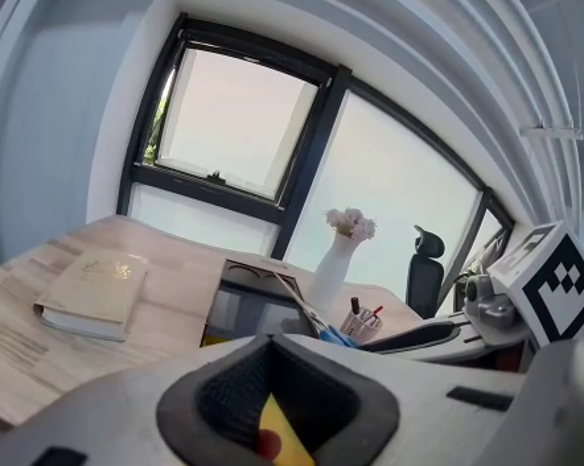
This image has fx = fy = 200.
### How much more remote from the camera is the point at [379, 67] than the point at [83, 264] (cm)? Digits only.
54.5

### How much more remote from the camera is the point at [263, 71] than the point at [127, 222] (cm)? Digits only.
34.2

### How much more remote from the camera is the point at [186, 141] than the point at [98, 124] (cm)? Digits only.
52.3

### What depth does the camera see the point at [279, 243] at (cm)? Digits only.
109.7

### Give an estimate of the distance between the point at [186, 141] and the point at [263, 71]. (in cm) Digits only.
60.5

### If you measured straight from the point at [127, 222] to the point at [379, 67] with a ruler, what would you get (cm)? Digits only.
134.8

